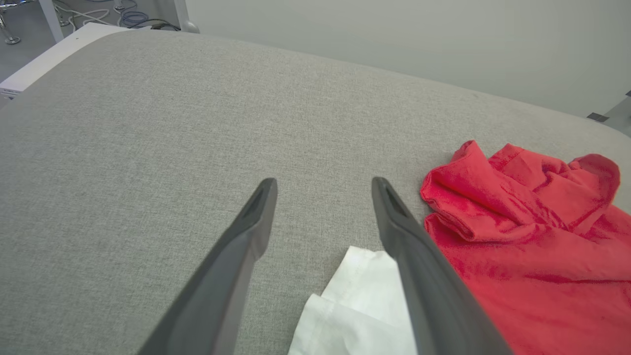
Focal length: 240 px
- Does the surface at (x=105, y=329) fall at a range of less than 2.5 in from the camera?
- No.
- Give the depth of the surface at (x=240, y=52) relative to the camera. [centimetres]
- 36.0 cm.
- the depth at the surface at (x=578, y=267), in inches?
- 8.0 in.
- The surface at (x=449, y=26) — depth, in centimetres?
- 52.8 cm.
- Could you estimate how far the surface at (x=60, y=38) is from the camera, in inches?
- 31.0 in.
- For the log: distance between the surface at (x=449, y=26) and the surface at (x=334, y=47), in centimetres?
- 26.4 cm.
